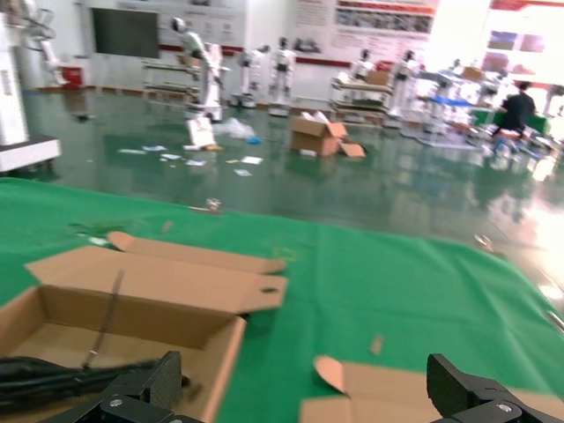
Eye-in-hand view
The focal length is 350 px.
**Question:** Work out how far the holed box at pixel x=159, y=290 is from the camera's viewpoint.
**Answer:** 42.4 centimetres

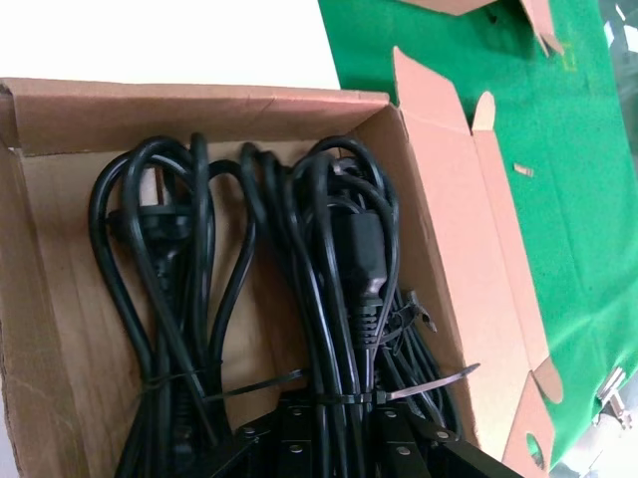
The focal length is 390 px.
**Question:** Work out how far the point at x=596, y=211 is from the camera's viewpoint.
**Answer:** 51.5 centimetres

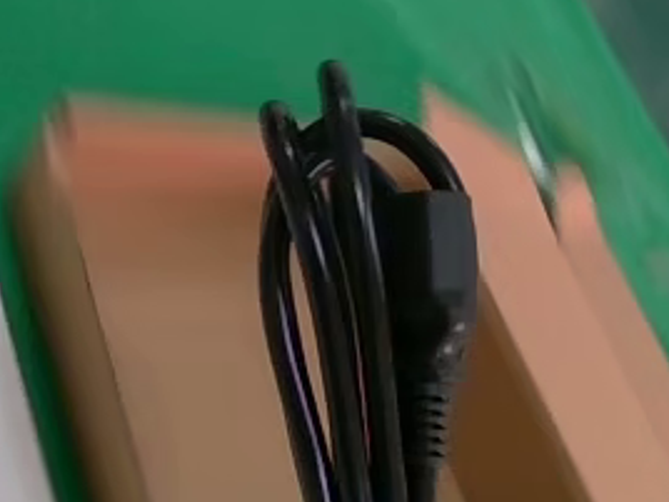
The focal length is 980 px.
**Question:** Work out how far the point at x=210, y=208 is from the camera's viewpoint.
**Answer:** 40.8 centimetres

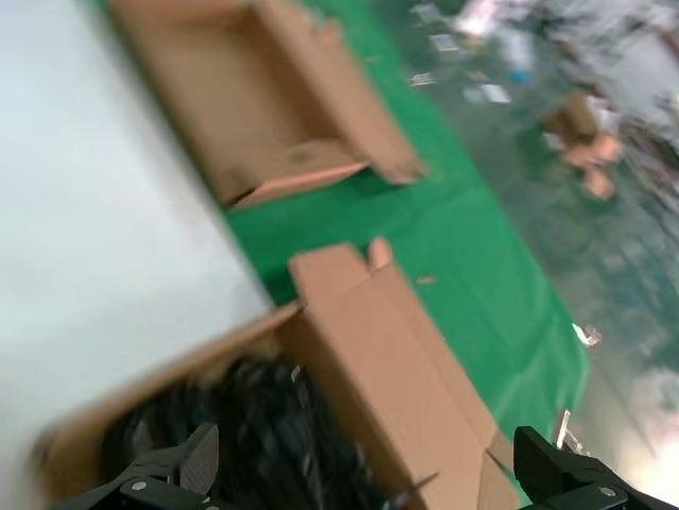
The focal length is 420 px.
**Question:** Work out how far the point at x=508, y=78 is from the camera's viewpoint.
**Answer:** 392.4 centimetres

